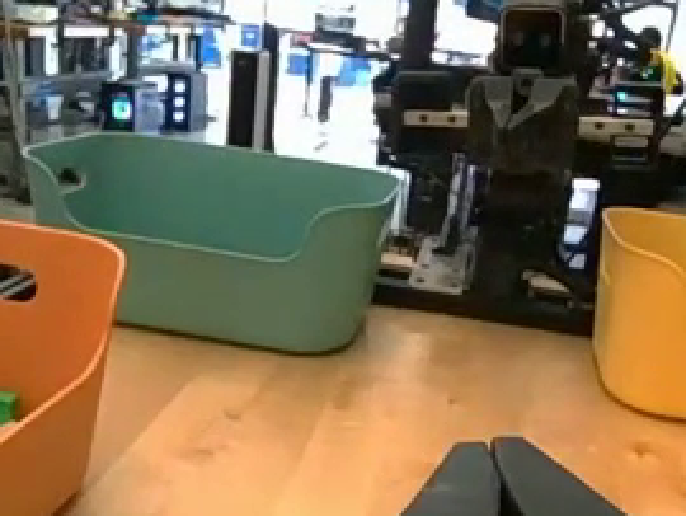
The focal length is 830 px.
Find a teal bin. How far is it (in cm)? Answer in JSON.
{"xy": [245, 227], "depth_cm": 74.5}
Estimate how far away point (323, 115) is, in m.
4.63
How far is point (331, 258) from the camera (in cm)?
58.5
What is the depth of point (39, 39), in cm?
446.0
